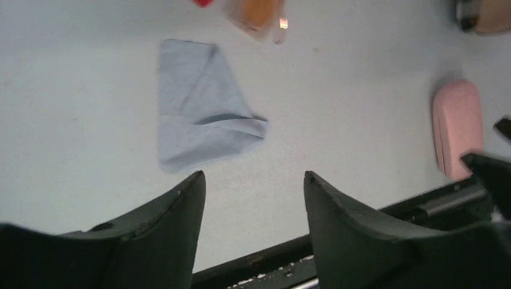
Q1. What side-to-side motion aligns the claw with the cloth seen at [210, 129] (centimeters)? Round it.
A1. About 5 cm to the left.

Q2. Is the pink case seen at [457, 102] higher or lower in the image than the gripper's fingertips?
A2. The pink case seen at [457, 102] is higher in the image.

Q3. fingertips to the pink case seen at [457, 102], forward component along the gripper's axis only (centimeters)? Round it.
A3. Roughly 19 cm.

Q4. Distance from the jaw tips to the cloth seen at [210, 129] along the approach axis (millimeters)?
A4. Still 112 mm.

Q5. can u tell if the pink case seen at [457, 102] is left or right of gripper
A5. The pink case seen at [457, 102]? right.

